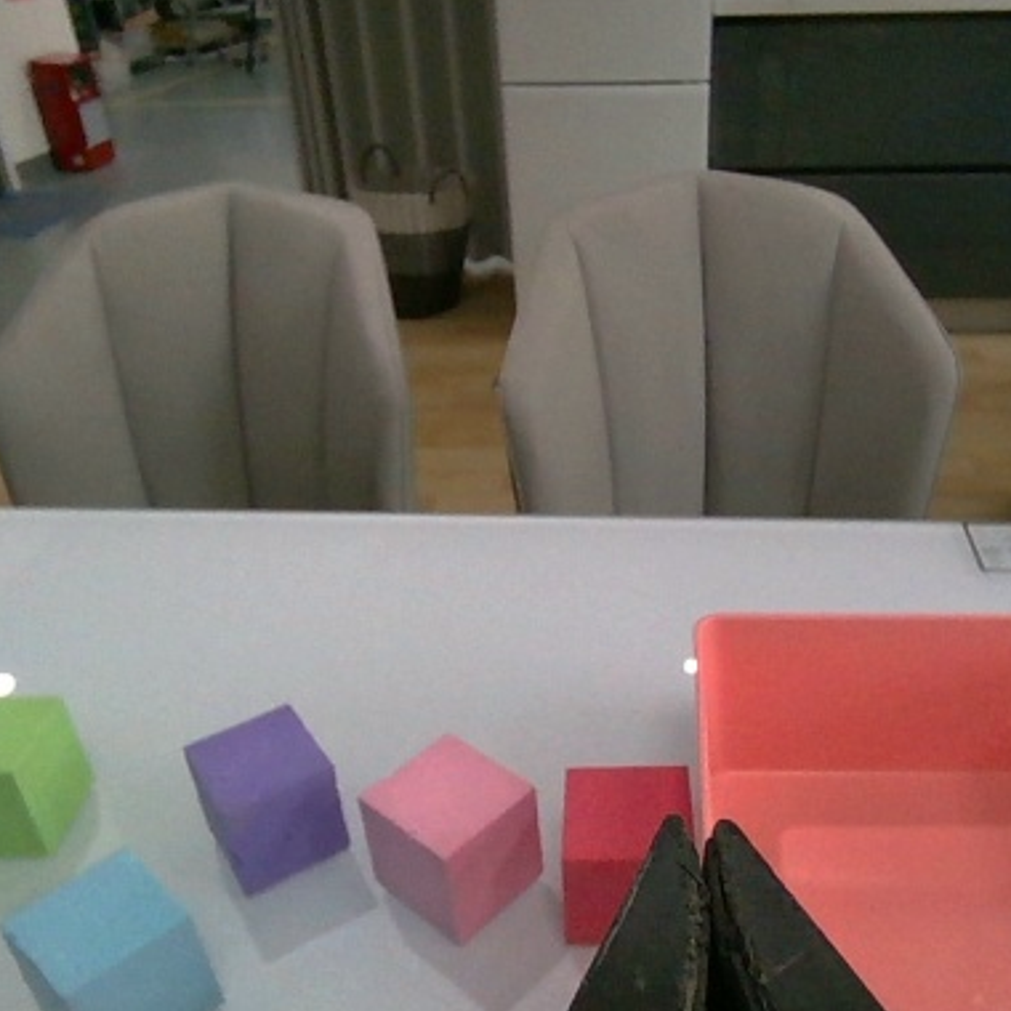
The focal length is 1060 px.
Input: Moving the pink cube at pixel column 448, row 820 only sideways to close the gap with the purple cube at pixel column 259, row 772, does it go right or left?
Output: Left
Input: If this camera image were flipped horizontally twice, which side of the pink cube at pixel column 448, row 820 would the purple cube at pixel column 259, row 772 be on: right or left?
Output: Left
